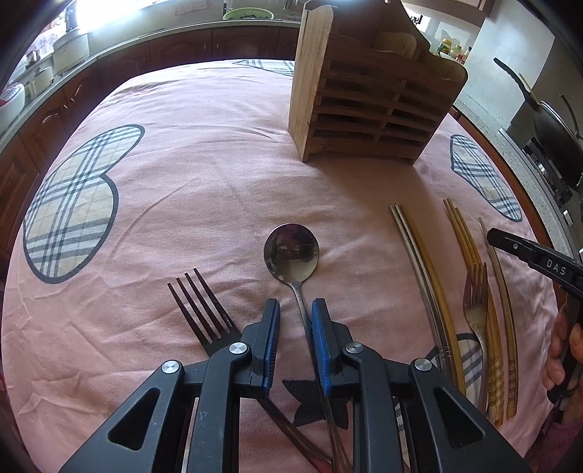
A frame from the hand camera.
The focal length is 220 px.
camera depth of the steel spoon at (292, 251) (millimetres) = 157
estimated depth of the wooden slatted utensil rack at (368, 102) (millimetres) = 161
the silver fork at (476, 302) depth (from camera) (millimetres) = 162
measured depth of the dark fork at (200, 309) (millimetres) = 133
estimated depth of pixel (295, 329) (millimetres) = 138
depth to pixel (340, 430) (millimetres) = 110
